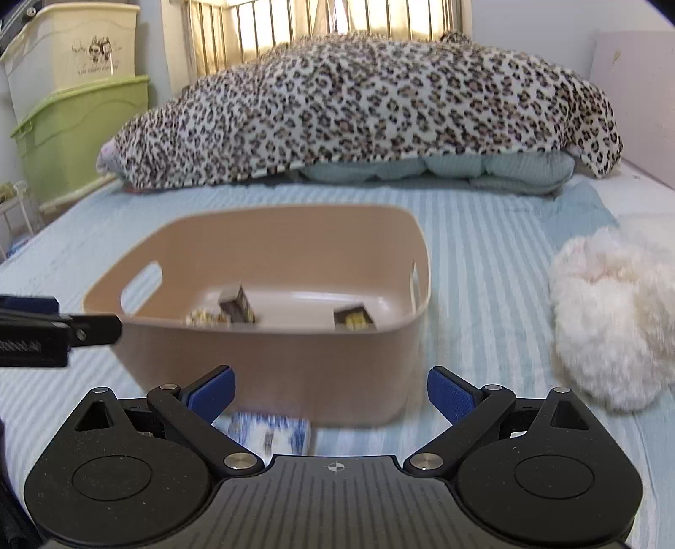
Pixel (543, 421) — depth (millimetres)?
Roughly 64 mm.
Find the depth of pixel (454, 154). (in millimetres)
Roughly 618 mm.
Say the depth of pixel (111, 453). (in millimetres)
Roughly 49 mm.
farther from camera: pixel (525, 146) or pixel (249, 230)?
Pixel (525, 146).
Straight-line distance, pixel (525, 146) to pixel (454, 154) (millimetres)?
Roughly 167 mm.
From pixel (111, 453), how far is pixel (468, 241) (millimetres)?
Roughly 493 mm.
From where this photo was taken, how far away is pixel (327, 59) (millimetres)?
Roughly 577 mm.
